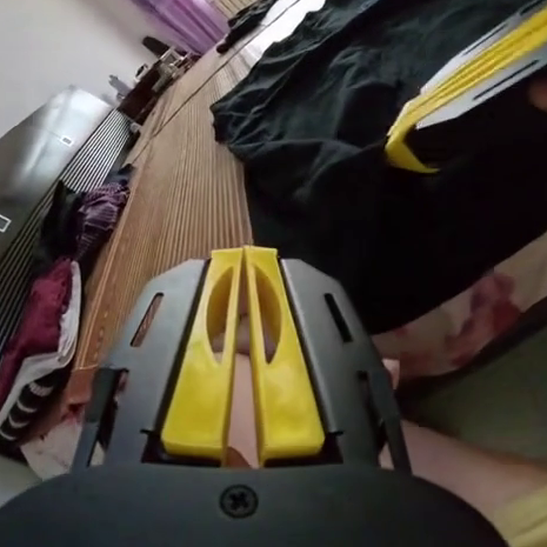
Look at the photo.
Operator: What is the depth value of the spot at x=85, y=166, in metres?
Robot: ~1.512 meters
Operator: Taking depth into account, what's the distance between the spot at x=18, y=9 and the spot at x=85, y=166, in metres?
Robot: ~1.926 meters
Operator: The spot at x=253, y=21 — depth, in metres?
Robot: ~1.154 meters
